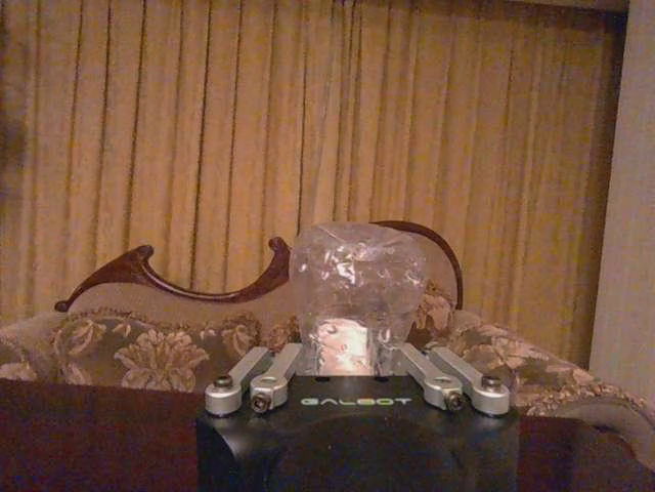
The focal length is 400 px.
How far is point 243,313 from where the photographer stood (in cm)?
155.9

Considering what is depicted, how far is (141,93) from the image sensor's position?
213.4cm

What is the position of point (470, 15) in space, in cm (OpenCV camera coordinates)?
(82.0, -129.4, 221.1)

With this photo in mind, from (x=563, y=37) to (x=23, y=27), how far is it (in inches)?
115.63

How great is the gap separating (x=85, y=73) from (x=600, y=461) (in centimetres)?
258.2

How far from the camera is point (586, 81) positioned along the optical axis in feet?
7.356

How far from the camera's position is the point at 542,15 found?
222.7 cm

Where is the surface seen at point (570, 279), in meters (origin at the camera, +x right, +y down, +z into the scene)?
(1.434, 0.180, 2.302)

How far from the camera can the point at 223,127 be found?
7.110 feet

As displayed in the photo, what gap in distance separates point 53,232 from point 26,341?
1.044 metres

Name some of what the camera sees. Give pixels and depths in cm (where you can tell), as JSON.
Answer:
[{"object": "bottle", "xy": [357, 297]}, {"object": "sofa", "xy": [155, 354], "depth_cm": 140.6}]

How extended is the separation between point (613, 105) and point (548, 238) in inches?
32.50

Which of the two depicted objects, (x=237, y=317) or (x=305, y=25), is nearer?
(x=237, y=317)

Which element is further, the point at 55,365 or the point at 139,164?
the point at 139,164

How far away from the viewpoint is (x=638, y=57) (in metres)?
1.767

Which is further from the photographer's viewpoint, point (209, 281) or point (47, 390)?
point (209, 281)

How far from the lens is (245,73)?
2.157 meters

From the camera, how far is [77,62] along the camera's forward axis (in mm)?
2114
